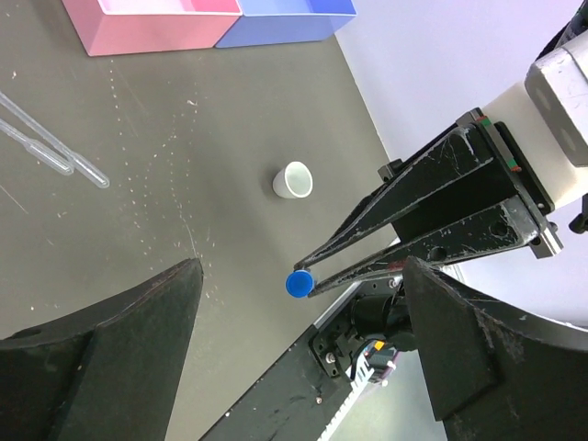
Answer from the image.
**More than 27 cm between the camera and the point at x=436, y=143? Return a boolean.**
false

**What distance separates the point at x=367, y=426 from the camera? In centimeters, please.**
Close to 49.9 cm.

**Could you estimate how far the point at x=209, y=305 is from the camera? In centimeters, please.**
About 38.4 cm.

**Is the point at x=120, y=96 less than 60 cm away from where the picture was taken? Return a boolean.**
true

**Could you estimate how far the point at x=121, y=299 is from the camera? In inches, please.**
Its depth is about 3.8 in.

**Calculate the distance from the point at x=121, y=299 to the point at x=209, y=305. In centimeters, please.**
About 29.8 cm.

